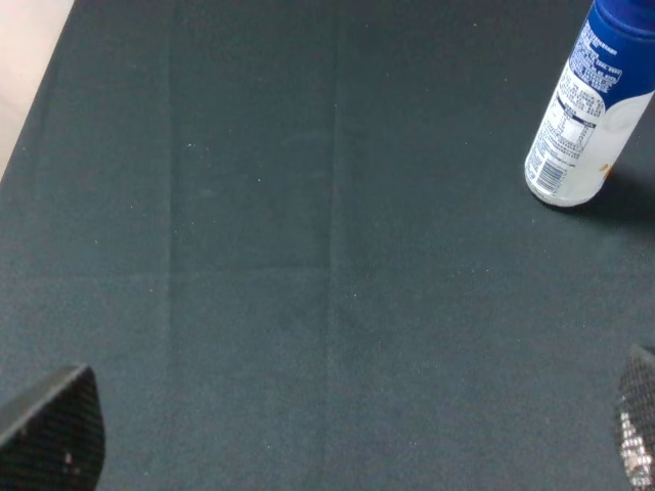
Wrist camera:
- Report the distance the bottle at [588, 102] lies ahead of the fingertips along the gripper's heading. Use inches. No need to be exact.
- In the pointing direction, the distance still to close between the jaws and the bottle at [588, 102] is 9 inches.
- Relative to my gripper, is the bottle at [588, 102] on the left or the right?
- Horizontally, the bottle at [588, 102] is offset from the gripper to the right.
